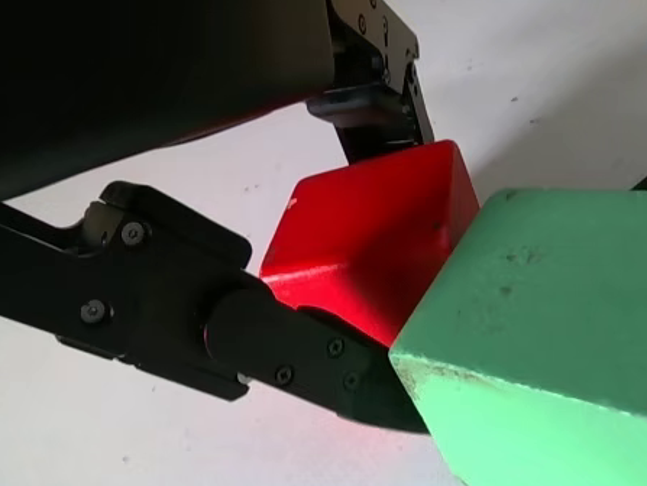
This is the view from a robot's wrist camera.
Can you tell how far the spot at pixel (500,363) is from the camera in mm?
About 97 millimetres
Judging from the image, how far is the spot at pixel (439,470) from the spot at pixel (500,363) in mm?
About 54 millimetres
Estimate depth: the spot at pixel (414,384). Use mm.
About 112 millimetres
Report the depth value at the spot at pixel (439,470). Use mm.
About 139 millimetres
Depth estimate for the spot at pixel (414,365), please. Use mm.
About 107 millimetres
